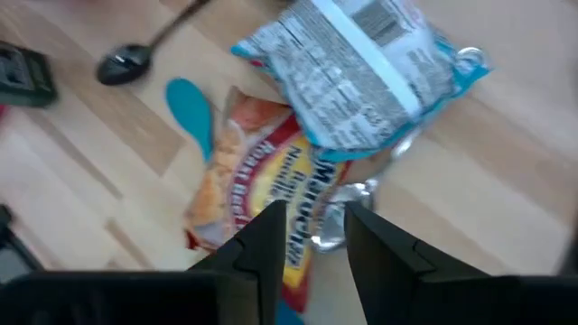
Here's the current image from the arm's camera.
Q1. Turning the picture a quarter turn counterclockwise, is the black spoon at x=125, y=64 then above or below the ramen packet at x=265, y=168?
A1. below

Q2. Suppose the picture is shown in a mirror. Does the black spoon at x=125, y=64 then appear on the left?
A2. no

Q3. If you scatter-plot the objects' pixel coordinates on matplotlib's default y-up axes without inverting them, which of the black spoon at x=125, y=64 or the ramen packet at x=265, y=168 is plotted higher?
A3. the ramen packet

